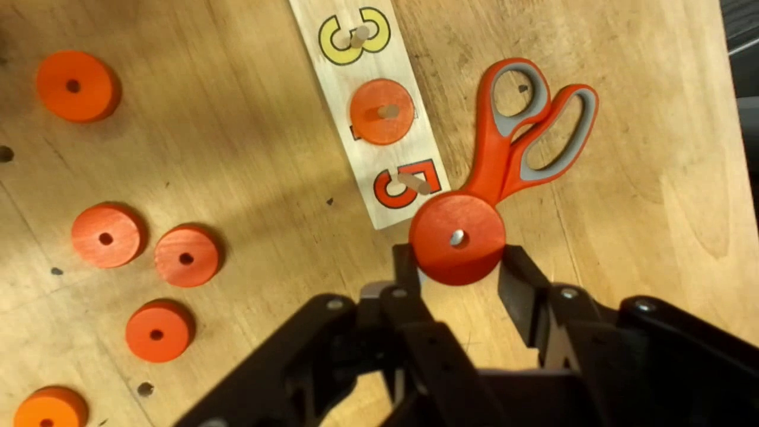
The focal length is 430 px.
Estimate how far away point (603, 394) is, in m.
0.08
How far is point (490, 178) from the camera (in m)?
0.28
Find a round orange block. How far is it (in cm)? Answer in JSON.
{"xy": [77, 82], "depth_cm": 22.7}
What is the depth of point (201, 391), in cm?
27.9
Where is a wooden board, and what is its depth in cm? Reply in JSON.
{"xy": [348, 66], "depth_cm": 25.0}
